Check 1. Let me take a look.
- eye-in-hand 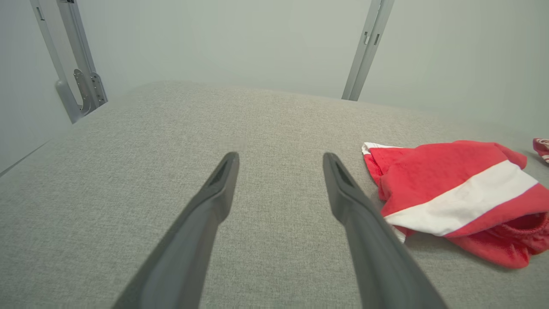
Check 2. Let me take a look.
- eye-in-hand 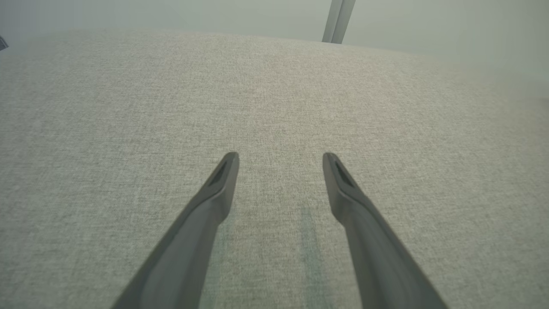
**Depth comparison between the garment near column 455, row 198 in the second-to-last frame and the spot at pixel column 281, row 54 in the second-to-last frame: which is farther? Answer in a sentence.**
It's the spot at pixel column 281, row 54 in the second-to-last frame.

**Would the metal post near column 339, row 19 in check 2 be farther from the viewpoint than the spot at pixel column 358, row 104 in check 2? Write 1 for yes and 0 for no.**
1

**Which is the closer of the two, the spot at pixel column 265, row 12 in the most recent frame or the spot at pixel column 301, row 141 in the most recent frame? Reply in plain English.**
Should be the spot at pixel column 301, row 141 in the most recent frame.

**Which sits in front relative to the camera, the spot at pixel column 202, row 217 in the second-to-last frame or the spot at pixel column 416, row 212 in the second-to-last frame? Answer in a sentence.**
It looks like the spot at pixel column 202, row 217 in the second-to-last frame is nearer.

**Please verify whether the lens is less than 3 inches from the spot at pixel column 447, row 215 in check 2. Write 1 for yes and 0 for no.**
0

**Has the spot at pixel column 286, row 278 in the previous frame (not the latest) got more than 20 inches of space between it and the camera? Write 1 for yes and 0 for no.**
0

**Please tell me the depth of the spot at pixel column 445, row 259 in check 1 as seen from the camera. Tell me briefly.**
Somewhere near 7.8 inches.

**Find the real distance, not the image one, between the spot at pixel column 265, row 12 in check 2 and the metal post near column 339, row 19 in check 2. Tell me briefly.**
Just about 8.9 inches.

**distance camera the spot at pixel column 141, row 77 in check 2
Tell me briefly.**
7.9 inches or so.

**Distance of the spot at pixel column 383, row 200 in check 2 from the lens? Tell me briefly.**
5.5 inches.

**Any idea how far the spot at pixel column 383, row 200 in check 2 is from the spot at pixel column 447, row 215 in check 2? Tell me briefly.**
Just about 1.8 inches.

